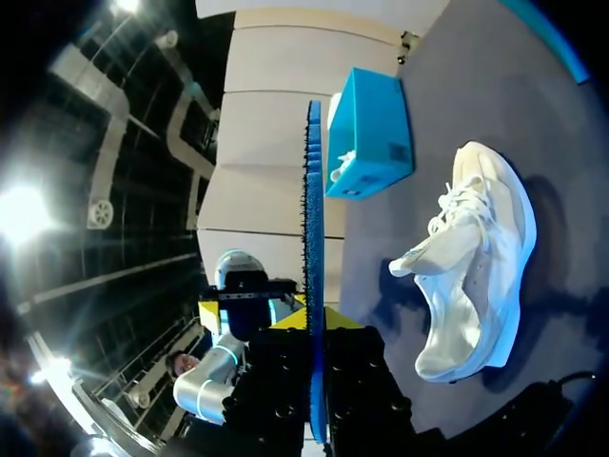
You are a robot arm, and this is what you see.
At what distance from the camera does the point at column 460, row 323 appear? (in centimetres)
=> Around 18.2 centimetres.
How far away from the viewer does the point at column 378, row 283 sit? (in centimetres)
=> I'd estimate 55.5 centimetres.
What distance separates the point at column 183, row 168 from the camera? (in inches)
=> The point at column 183, row 168 sits about 158.2 inches away.
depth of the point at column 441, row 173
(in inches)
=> It's about 12.0 inches away.
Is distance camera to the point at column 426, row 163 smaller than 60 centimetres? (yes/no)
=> Yes.
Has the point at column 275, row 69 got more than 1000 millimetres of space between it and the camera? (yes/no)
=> Yes.
